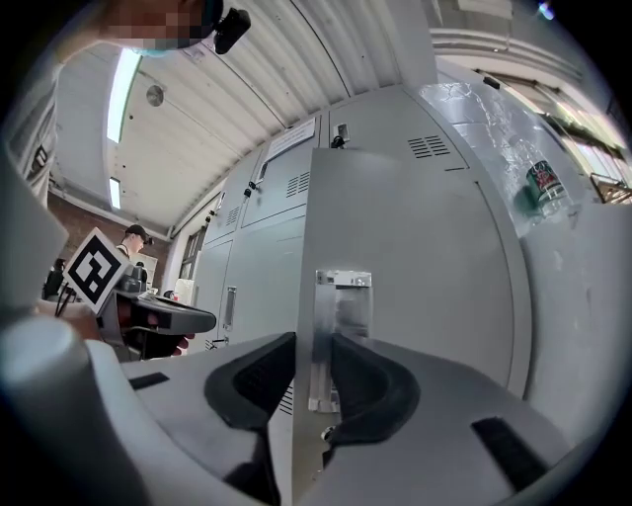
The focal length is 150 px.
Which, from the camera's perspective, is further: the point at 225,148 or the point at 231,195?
the point at 225,148

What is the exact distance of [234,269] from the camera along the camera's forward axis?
0.361 meters

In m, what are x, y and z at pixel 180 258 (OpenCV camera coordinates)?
(-3.153, 0.031, 2.739)

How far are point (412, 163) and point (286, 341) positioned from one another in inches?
11.94

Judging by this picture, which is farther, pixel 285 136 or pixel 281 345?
pixel 285 136

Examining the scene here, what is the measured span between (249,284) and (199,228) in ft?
11.257

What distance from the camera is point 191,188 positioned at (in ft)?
6.373

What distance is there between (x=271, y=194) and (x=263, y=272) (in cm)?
22.0

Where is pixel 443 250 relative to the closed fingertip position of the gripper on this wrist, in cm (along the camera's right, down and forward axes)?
(16.4, -6.1, 4.6)

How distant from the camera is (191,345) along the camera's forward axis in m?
0.409

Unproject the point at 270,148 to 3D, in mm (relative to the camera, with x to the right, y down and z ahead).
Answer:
(-183, -425, 497)

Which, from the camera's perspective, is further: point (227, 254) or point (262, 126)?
point (262, 126)

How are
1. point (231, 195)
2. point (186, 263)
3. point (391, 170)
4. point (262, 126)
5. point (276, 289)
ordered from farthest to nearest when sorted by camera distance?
point (186, 263)
point (262, 126)
point (231, 195)
point (276, 289)
point (391, 170)

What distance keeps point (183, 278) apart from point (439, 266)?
3.930 metres

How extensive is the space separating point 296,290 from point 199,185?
2.790 meters

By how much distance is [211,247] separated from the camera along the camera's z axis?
487 mm

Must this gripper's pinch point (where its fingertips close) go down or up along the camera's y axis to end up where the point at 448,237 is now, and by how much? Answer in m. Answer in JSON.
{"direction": "up", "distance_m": 0.078}

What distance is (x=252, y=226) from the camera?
0.377m

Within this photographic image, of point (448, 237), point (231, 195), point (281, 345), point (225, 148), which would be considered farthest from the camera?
point (225, 148)

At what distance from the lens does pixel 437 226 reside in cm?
15.9

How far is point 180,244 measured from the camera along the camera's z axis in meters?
2.748

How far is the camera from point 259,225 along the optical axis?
1.185 ft

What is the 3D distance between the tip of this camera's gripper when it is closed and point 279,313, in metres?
0.162

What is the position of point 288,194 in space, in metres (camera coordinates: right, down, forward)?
(-0.067, -0.151, 0.340)

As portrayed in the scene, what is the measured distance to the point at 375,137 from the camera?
0.262 meters

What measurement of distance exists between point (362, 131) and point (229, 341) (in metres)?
0.586

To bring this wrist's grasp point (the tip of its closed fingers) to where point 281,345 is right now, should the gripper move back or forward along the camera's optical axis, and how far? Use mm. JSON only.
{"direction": "back", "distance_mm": 25}
